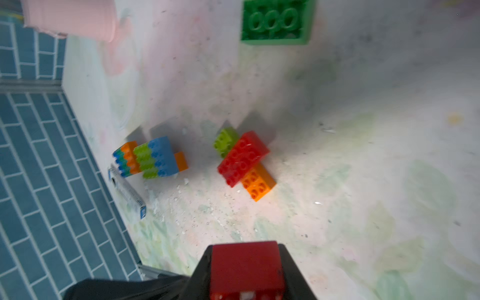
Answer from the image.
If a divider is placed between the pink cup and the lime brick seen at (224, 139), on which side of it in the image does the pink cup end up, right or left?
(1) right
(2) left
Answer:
(2) left
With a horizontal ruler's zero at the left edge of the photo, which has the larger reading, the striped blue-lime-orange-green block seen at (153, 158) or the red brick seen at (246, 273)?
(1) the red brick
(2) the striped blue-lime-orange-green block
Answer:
(1) the red brick
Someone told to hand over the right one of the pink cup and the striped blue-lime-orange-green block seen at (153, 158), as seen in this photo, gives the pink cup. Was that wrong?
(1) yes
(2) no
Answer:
(1) yes
